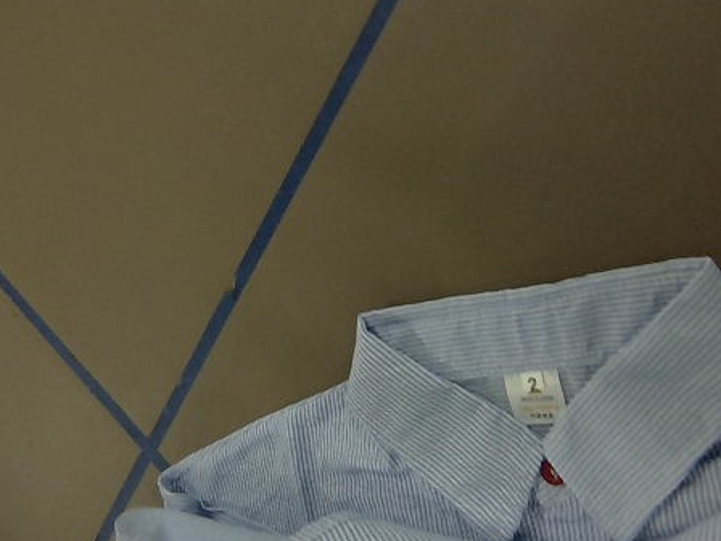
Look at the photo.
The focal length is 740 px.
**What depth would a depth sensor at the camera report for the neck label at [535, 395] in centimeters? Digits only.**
33.0

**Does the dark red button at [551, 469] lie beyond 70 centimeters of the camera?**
no

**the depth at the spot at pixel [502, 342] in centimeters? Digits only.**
33.4

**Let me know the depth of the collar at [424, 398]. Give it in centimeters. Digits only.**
35.0

